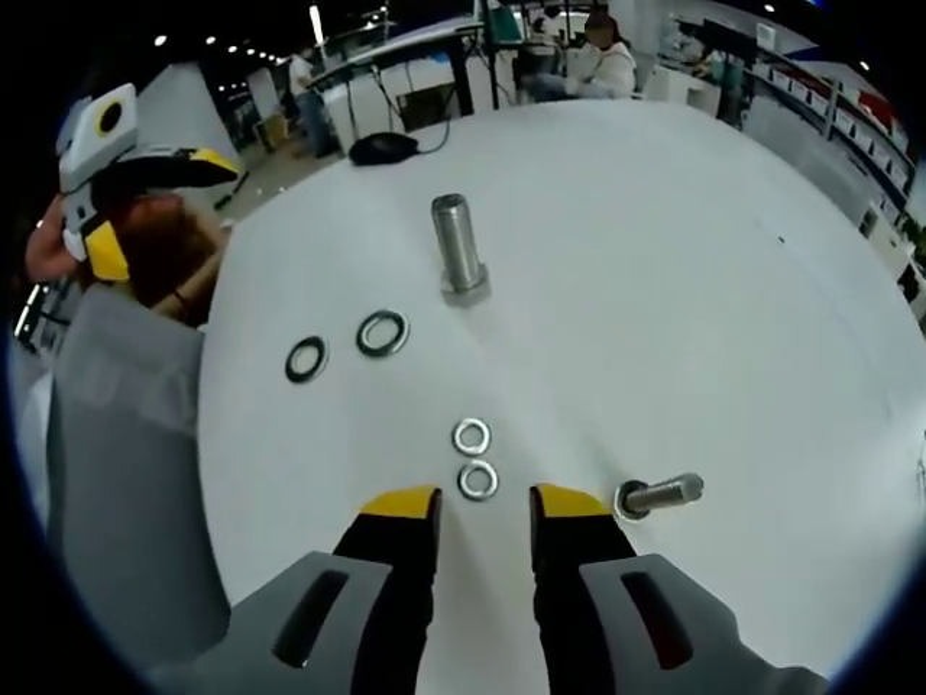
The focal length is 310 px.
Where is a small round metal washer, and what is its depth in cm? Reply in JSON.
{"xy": [478, 495], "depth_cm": 13.0}
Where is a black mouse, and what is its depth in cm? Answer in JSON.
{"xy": [381, 148], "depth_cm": 32.8}
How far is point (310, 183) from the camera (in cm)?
36.3
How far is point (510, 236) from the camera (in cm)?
21.9
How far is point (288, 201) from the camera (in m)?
0.343
